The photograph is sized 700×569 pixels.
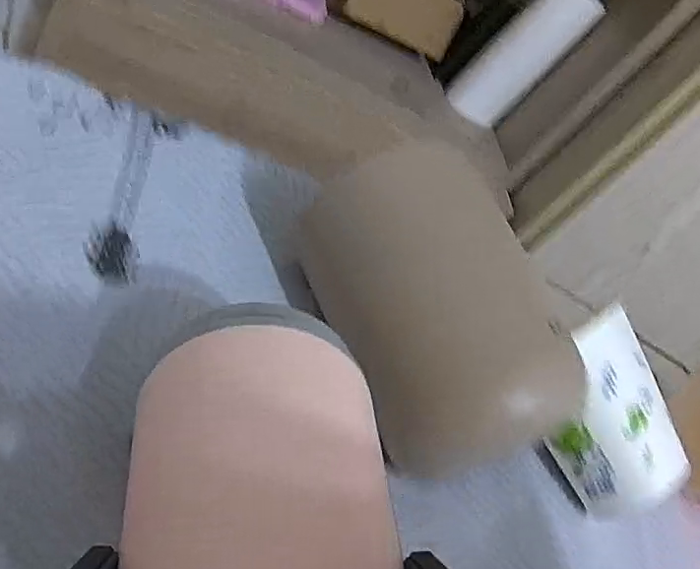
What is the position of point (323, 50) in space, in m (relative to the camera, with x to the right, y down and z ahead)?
(-0.019, -0.210, 0.636)

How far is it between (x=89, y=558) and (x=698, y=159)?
0.638 meters

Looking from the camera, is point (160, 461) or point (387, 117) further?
point (387, 117)

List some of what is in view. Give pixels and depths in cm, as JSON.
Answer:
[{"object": "pink cup", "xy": [261, 535], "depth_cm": 12.1}]

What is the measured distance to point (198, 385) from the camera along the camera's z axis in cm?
14.9

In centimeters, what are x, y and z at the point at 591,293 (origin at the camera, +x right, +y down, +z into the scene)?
(25.5, 0.4, 74.8)

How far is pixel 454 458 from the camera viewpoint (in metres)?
0.229

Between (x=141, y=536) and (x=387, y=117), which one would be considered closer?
(x=141, y=536)

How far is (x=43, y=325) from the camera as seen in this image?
0.207 metres

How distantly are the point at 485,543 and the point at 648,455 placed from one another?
0.083 metres

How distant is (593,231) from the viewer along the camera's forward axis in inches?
26.86

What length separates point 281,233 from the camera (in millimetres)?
297

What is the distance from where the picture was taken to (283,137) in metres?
0.627

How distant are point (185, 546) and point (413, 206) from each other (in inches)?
5.90

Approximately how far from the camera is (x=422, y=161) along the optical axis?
249mm

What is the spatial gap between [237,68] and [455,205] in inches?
15.13

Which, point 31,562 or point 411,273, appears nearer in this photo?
point 31,562

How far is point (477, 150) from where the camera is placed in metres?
0.700
